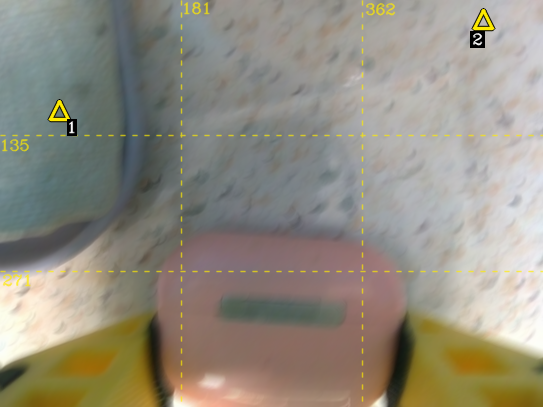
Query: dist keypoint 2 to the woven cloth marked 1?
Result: Approx. 9.9 cm.
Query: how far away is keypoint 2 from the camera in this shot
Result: Approx. 8.3 cm.
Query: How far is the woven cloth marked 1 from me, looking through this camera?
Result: Approx. 5.7 cm.
